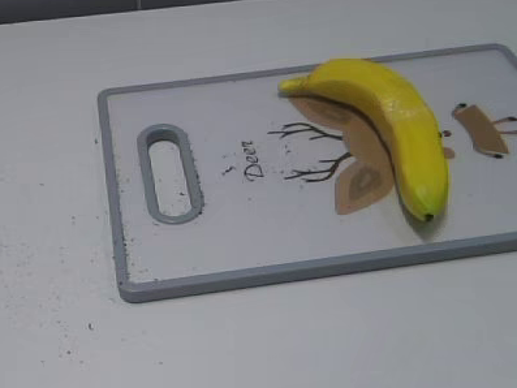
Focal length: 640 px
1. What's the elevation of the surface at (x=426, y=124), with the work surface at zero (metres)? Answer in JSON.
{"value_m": 0.036}
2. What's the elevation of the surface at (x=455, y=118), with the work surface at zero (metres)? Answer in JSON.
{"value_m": 0.000}
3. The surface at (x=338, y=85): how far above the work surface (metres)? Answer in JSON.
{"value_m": 0.028}
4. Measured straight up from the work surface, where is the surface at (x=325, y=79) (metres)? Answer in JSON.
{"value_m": 0.028}
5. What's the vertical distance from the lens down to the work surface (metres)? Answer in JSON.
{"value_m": 0.333}
